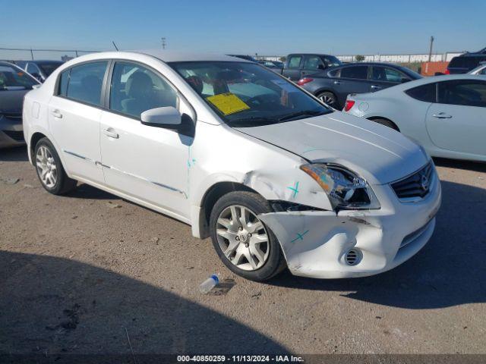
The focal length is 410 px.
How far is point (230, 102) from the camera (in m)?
3.508
